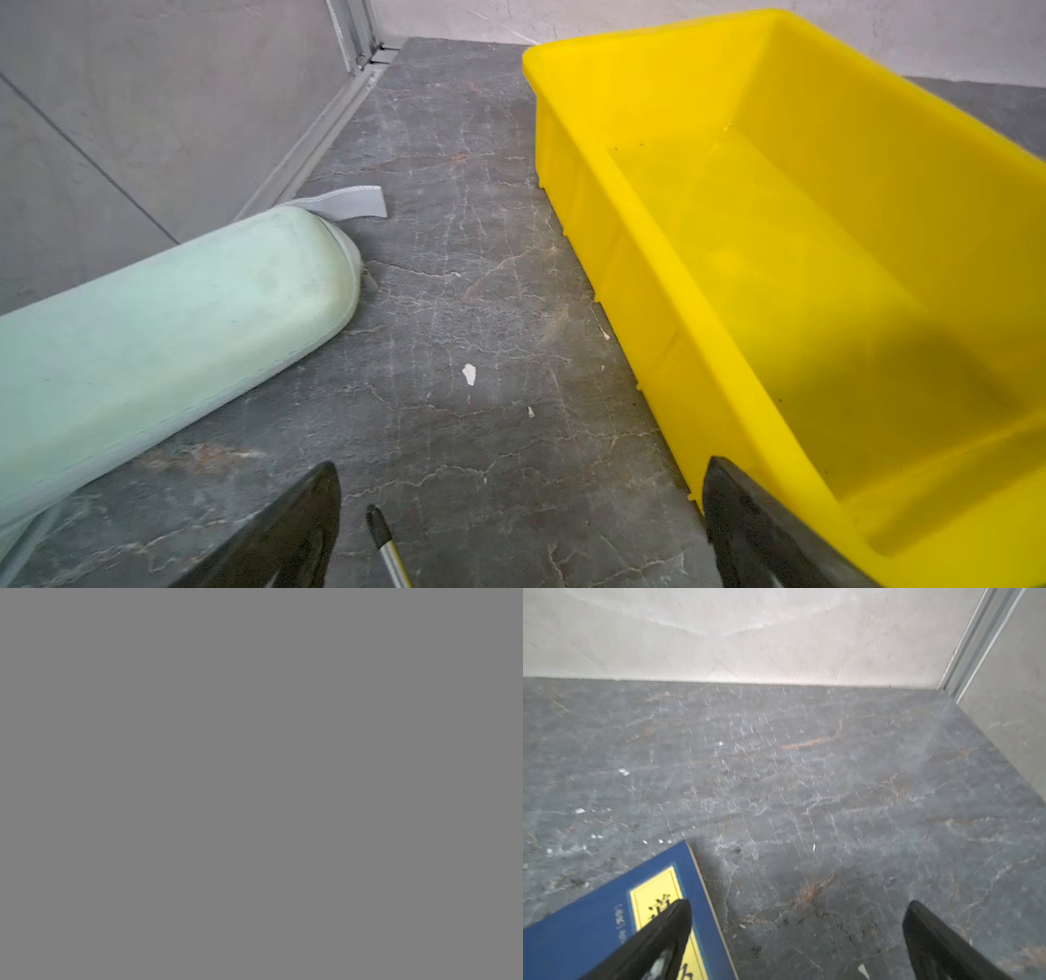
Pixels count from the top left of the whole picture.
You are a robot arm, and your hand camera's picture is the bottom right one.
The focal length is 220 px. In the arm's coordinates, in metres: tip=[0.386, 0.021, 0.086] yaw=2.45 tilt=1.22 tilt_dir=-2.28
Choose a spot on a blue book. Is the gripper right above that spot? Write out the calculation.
Blue book: at (583, 926)
Going straight down, the gripper lands at: (795, 943)
Error right in the picture ≈ -0.139 m
Error up in the picture ≈ 0.008 m
Picture right, in the arm's axes = (cos(yaw), sin(yaw)) = (cos(2.45), sin(2.45)) = (-0.770, 0.638)
Picture up, in the arm's axes = (-sin(yaw), cos(yaw)) = (-0.638, -0.770)
Move = error right × picture right + error up × picture up = -0.139 × (-0.770, 0.638) + 0.008 × (-0.638, -0.770) = (0.102, -0.095) m
New position = tip + move = (0.386, 0.021) + (0.102, -0.095) = (0.488, -0.074) m
Distance to move = √(0.102² + (-0.095)²) = 0.139 m
Lined up (within 0.02 m)? 0.139 ≥ 0.02, so no
